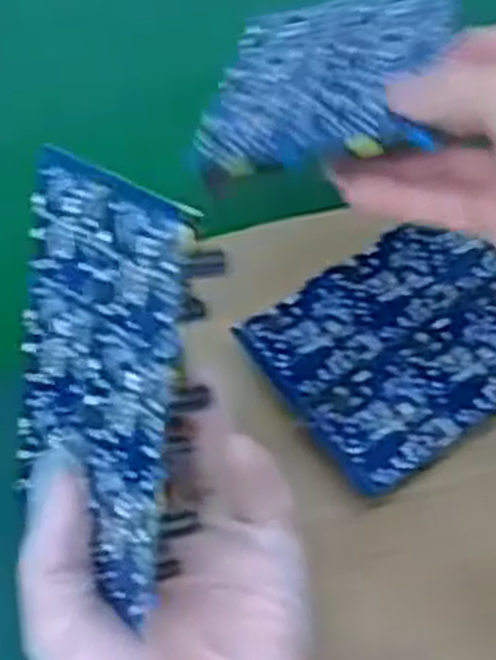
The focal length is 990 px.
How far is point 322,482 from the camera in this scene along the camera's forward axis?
391mm

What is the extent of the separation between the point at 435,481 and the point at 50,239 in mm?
174

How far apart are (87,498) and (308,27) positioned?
223 mm

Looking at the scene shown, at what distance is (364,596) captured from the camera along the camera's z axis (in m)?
0.37

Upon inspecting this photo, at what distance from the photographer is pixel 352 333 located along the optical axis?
0.42 m

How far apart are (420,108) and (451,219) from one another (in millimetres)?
40

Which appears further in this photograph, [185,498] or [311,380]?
[311,380]

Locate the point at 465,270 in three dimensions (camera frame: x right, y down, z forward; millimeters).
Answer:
(95, -26, 428)

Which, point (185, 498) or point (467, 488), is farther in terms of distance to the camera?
point (467, 488)

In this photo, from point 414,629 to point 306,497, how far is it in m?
0.06

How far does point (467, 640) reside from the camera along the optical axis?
36.5 centimetres

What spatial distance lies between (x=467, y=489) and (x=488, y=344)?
61 millimetres

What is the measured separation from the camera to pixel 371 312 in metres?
0.42

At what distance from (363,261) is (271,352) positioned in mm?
60

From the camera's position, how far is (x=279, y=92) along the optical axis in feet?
1.24

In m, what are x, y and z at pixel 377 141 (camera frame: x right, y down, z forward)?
(0.046, -0.067, 0.342)

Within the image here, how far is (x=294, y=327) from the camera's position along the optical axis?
421 mm

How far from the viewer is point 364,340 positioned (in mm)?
414

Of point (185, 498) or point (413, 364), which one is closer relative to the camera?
point (185, 498)

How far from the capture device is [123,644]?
0.32m

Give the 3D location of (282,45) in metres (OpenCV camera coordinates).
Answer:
(0.015, -0.122, 0.415)
